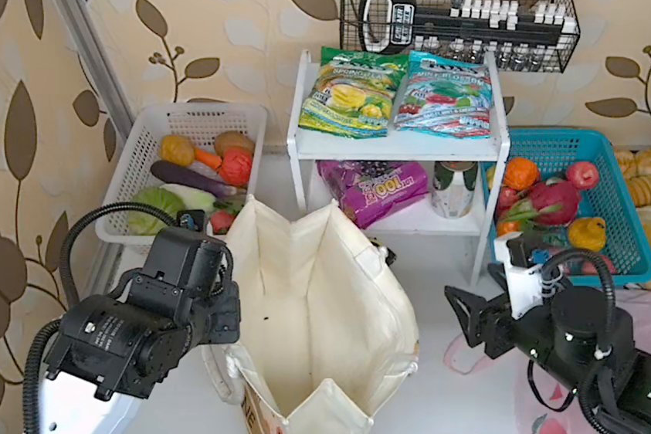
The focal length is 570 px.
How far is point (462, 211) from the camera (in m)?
0.885
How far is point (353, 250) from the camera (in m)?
0.759
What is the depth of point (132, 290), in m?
0.502
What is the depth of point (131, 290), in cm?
50.2
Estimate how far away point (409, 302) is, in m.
0.720
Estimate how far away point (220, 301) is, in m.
0.621
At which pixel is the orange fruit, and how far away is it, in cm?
(521, 172), 104.8 cm
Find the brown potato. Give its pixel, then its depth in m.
(175, 149), 1.140 m
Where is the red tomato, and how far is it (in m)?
(236, 167), 1.091 m
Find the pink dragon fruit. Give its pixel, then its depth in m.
(556, 203), 1.028 m
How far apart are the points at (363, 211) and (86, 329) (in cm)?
46.0
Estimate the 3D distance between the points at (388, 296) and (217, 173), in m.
0.522
